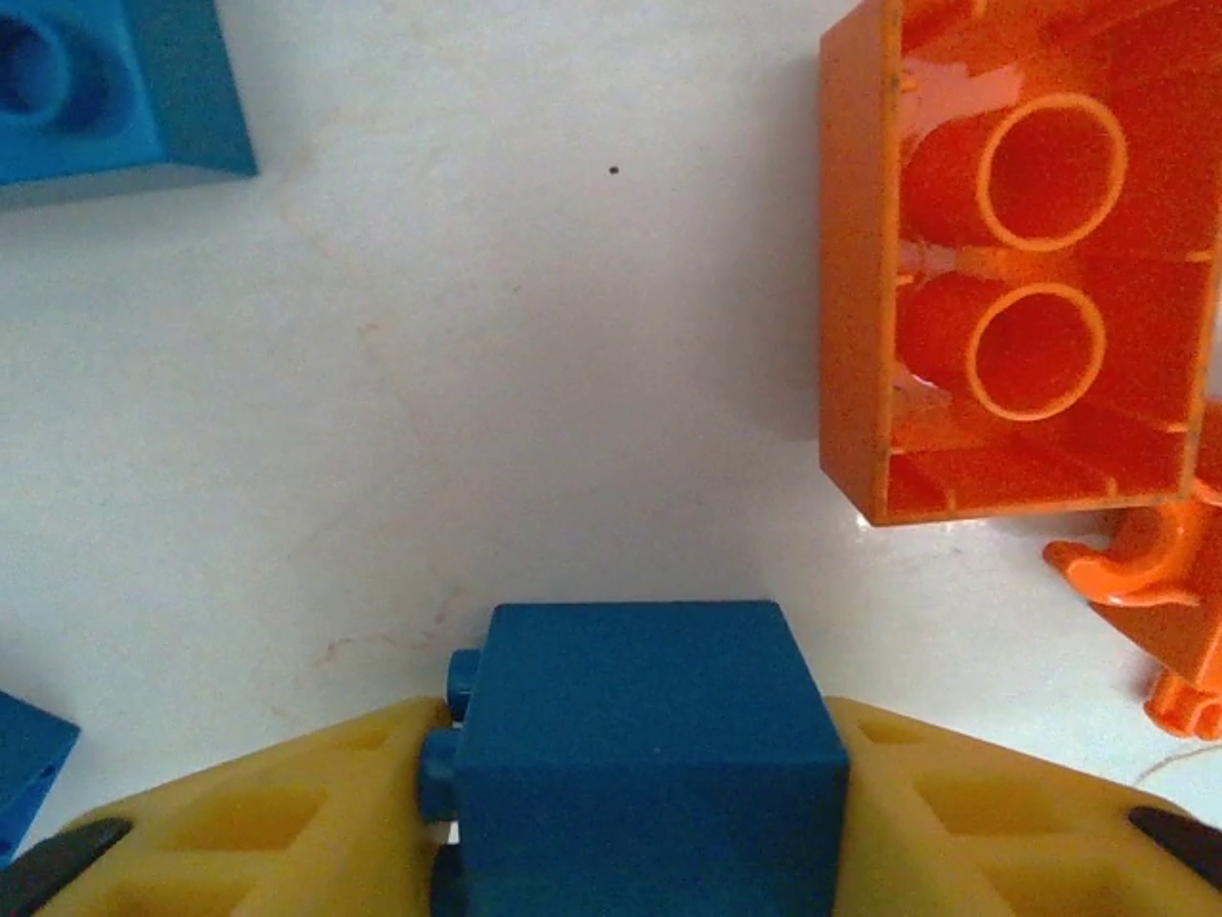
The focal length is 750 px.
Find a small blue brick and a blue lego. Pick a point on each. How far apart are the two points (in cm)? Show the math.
Small blue brick: at (35, 740), depth ≈ 10.1 cm
Blue lego: at (642, 763), depth ≈ 7.2 cm
Difference across the image ≈ 8.1 cm
Depth difference = 10.1 − 7.2 = 2.9 cm
Distance = √(difference across the image² + depth difference²) = √(8.1² + 2.9²) = 8.6 cm
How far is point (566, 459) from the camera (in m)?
0.095
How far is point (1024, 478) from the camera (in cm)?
7.7
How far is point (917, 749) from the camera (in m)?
0.075
